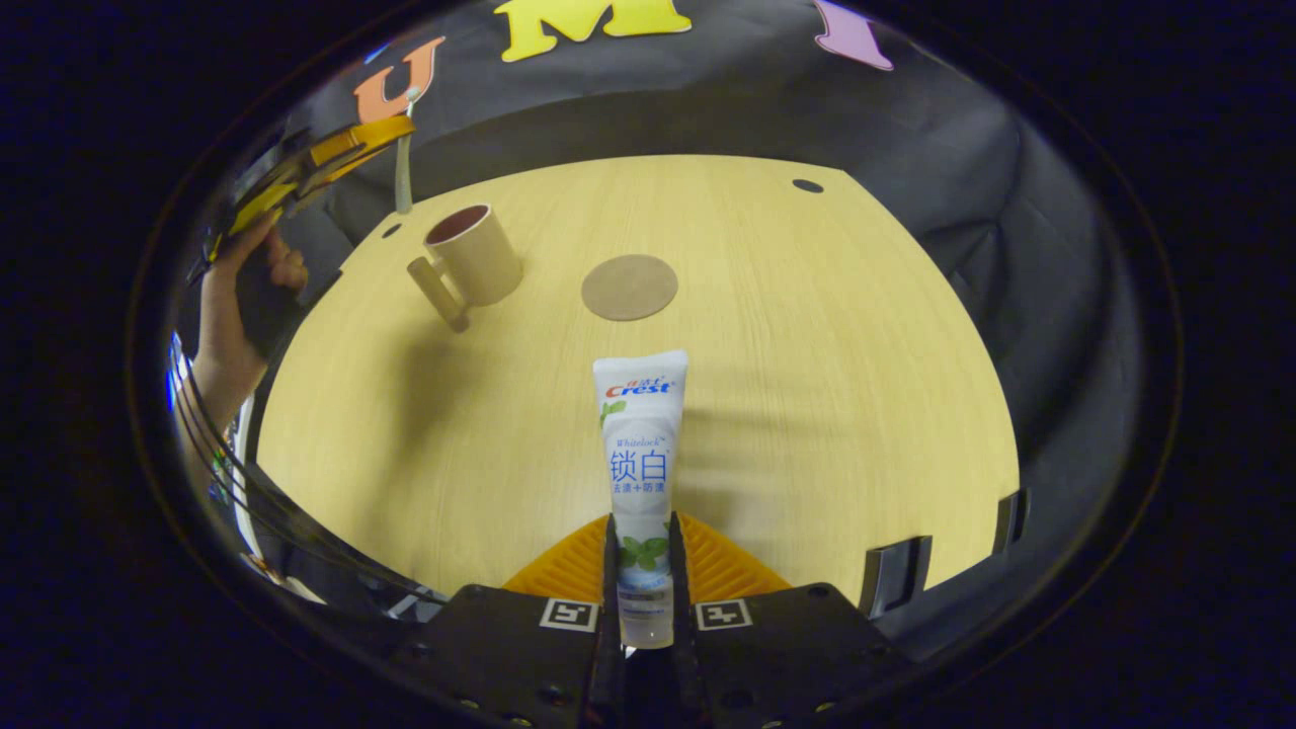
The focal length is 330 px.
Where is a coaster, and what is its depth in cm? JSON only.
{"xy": [629, 287], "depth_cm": 28.8}
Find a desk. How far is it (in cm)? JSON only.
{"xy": [829, 354], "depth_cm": 23.5}
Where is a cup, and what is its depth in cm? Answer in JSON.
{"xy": [473, 253], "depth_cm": 24.4}
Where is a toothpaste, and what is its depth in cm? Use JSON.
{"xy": [640, 435], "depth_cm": 12.6}
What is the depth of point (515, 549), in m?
0.180
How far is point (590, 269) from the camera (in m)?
0.306
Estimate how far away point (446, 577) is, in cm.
16.5
